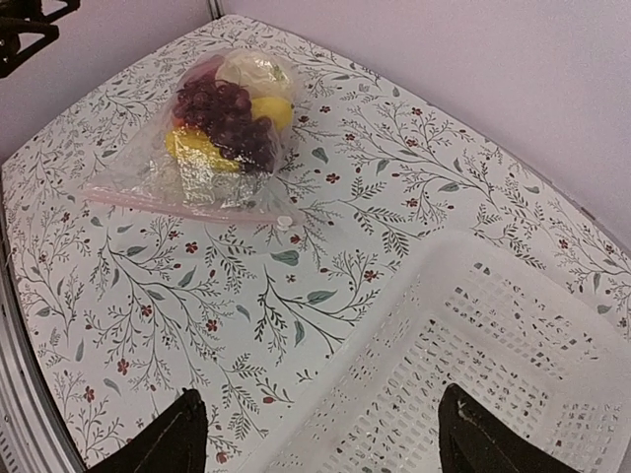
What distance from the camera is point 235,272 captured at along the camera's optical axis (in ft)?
1.235

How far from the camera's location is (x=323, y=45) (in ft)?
2.016

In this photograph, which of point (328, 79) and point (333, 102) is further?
point (328, 79)

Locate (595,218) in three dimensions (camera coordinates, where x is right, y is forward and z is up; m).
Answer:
(0.425, 0.392, 0.024)

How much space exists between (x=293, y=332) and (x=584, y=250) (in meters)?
0.400

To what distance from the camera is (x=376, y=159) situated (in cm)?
44.8

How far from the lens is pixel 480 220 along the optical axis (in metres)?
0.392

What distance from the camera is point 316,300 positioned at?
14.00 inches

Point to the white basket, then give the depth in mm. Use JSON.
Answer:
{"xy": [513, 365], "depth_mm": 298}

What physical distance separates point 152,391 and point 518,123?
1.958 feet

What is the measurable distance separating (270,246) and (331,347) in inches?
5.38

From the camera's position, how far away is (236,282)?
1.215ft

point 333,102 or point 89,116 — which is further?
point 89,116

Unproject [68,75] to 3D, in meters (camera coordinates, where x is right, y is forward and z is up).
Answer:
(-0.591, 0.585, 0.377)

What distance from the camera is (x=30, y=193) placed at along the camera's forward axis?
474 mm

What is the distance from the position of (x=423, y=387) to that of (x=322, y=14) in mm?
639

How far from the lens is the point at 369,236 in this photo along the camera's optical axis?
1.277 ft

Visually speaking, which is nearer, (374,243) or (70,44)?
(374,243)
